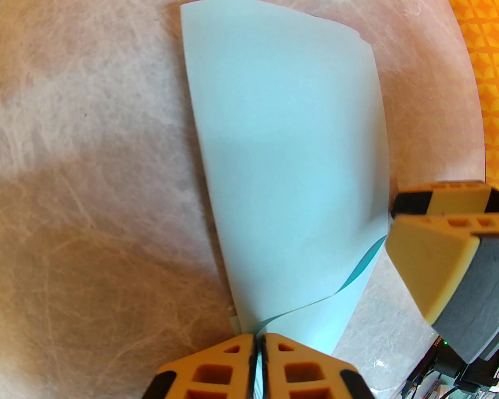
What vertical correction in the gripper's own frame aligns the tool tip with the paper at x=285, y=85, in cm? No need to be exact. The gripper should go 8 cm up.
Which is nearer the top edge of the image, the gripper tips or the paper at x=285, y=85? The paper at x=285, y=85 is nearer the top of the image than the gripper tips.
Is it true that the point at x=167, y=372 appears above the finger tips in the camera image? No.
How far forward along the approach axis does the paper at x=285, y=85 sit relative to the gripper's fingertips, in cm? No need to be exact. 3 cm.
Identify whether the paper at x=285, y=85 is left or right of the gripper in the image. It's right for the paper at x=285, y=85.
